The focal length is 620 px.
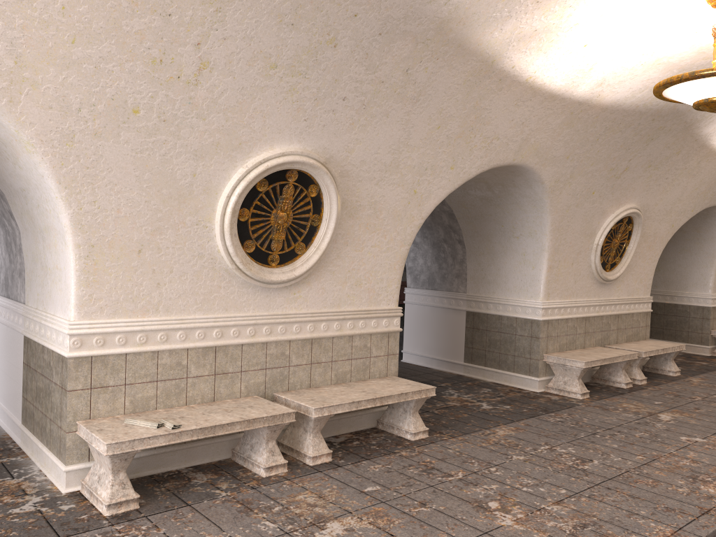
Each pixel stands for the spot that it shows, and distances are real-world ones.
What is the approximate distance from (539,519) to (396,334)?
104 inches

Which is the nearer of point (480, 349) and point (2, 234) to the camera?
point (2, 234)

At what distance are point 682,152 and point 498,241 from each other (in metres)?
2.83

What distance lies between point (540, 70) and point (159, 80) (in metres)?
3.54

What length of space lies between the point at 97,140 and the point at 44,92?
0.45 m

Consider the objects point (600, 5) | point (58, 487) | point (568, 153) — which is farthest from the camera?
point (568, 153)

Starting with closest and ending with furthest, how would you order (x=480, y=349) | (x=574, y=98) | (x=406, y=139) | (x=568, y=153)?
(x=406, y=139), (x=574, y=98), (x=568, y=153), (x=480, y=349)

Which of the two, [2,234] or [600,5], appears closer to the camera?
[600,5]

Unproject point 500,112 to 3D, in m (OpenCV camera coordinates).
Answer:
(1.42, -1.55, 6.15)

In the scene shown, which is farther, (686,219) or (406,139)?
(686,219)

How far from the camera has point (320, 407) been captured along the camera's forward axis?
5.16 m

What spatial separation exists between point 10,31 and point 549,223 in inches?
251

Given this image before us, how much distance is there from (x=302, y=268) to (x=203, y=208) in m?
1.10

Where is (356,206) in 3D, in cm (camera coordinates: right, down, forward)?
(-1, -59, 587)

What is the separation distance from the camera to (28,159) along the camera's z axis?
4162mm

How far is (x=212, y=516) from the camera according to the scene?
4.15 meters

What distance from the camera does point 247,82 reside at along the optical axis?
4.53m

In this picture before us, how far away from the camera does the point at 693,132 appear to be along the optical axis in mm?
8253

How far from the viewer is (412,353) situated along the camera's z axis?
1013 centimetres

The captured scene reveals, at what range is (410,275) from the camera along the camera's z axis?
10221 mm

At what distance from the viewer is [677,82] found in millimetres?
4890

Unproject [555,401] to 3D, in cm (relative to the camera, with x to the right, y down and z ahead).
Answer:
(250, 169, 785)

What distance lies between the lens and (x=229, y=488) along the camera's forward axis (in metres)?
4.64
